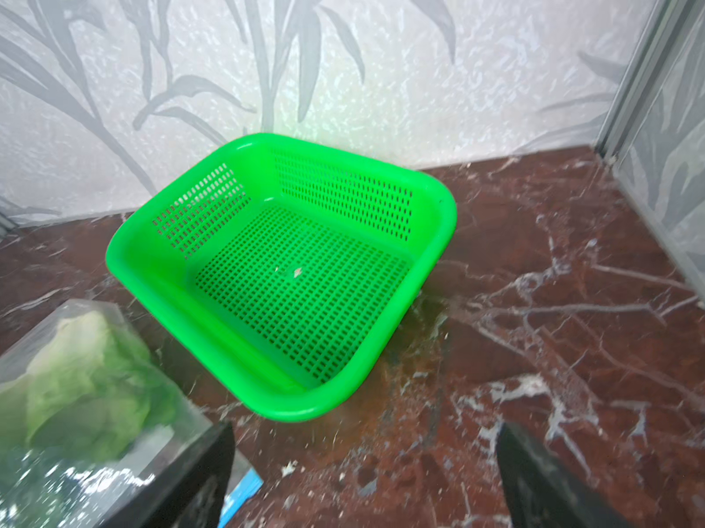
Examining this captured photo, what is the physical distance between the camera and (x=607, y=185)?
0.384 m

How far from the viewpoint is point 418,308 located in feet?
1.118

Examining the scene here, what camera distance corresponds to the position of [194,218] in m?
0.445

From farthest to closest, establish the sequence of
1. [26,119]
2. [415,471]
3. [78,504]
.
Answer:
1. [26,119]
2. [78,504]
3. [415,471]

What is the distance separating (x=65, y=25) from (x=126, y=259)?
0.316m

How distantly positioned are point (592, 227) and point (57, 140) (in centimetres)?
84.5

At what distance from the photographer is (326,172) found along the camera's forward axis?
406mm

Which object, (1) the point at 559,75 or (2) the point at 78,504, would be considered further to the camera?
(1) the point at 559,75

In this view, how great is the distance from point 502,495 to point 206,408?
29.6 centimetres

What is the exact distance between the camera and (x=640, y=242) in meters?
0.327

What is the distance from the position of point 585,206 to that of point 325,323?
361 millimetres

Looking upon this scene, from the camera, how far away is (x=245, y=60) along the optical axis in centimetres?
42.6

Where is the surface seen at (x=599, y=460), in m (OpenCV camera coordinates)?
(0.198, 0.147, 0.229)

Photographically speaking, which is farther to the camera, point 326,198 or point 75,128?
point 75,128

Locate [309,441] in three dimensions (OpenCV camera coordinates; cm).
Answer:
(-4.1, 16.0, 28.5)

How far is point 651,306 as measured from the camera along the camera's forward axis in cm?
28.6

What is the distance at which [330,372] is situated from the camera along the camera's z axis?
315 millimetres

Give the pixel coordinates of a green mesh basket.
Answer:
(445, 219)
